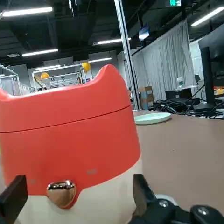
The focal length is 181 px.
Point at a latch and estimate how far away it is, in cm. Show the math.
Location: (61, 192)
Endpoints: (47, 195), (76, 193)
Size in pixels = √((76 - 47)² + (195 - 193)²) = 29 px
Real size ≈ 2.5 cm
Depth = focal length × real size / size in pixels = 181 × 2.5 / 29 = 15.6 cm
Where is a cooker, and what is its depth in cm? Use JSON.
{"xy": [77, 159], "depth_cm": 16.0}
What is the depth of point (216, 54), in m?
0.958
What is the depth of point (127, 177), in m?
0.183
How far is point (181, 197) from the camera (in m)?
0.258
